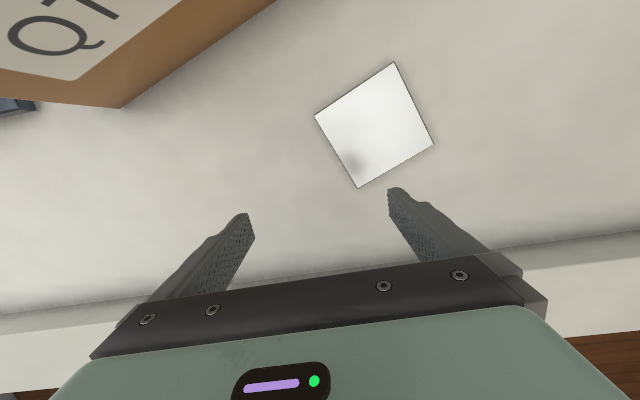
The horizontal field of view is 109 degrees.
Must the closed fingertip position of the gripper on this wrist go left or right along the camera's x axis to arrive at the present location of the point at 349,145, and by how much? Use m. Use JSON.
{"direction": "right", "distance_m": 0.034}

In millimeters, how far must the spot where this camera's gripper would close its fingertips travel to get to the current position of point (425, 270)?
122

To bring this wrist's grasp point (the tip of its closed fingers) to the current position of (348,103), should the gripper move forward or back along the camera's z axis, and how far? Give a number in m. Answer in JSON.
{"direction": "forward", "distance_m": 0.064}

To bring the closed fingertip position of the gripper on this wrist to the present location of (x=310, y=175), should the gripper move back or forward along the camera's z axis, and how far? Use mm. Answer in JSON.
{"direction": "forward", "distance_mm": 93}

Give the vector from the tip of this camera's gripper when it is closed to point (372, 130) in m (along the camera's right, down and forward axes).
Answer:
(0.059, -0.088, 0.071)

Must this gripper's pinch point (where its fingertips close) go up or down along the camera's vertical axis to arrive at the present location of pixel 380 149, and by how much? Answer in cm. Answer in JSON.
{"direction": "up", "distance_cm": 6.9}

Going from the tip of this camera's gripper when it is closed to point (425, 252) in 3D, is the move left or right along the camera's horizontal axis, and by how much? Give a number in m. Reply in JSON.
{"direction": "right", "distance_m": 0.053}

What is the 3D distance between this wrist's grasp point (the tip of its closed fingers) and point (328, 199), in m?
0.10

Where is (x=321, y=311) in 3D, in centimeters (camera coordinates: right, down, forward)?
(0.0, 2.9, 6.1)

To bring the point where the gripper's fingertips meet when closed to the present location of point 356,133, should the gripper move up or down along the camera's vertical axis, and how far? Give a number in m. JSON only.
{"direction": "up", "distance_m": 0.086}

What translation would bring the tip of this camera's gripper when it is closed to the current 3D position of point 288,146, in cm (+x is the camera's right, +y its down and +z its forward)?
(-3.5, -7.4, 8.4)

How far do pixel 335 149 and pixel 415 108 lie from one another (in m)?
0.10

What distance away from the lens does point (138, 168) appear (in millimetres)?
284

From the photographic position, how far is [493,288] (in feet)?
0.19

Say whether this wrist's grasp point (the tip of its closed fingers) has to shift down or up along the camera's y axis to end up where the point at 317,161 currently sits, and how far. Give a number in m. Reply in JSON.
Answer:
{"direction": "up", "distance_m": 0.057}

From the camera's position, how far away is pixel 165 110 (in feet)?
0.86

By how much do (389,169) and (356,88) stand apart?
95mm

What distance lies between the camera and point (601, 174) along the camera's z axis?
0.871 feet

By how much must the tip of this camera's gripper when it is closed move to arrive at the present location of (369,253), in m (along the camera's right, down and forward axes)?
(0.066, 0.059, 0.120)

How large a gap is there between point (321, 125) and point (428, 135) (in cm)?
11.8
